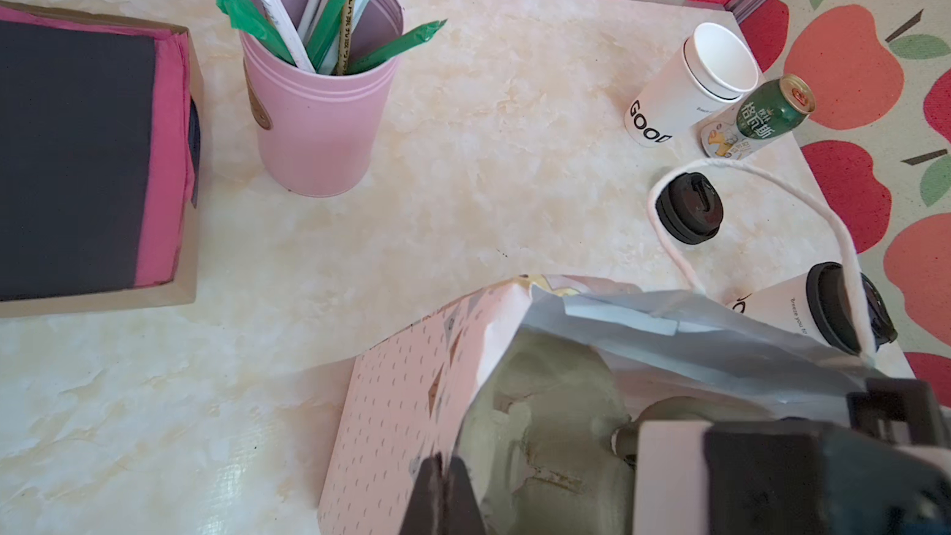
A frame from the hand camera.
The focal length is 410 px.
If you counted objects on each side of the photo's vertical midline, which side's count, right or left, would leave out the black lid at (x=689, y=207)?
left
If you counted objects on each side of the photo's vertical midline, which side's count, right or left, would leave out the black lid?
left
